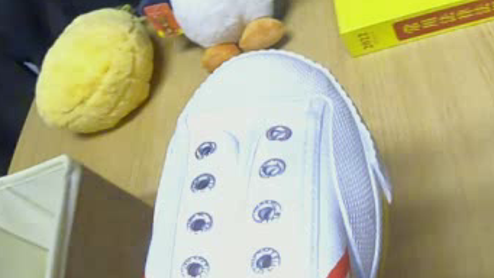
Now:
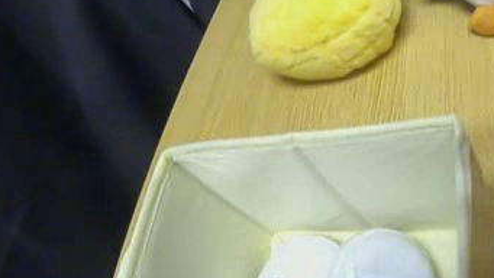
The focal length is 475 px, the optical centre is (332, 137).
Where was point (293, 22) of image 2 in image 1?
[56, 90]
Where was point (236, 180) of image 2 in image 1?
out of view
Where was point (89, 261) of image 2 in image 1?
out of view
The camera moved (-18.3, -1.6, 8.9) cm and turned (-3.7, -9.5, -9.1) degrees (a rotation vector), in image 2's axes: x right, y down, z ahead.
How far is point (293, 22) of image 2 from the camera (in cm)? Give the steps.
Match in image 1: (56, 90)
Lens distortion: too large to triangulate
Depth: about 42.9 cm
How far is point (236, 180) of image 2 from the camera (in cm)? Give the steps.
Match in image 1: out of view, so can't triangulate
Depth: about 30.6 cm
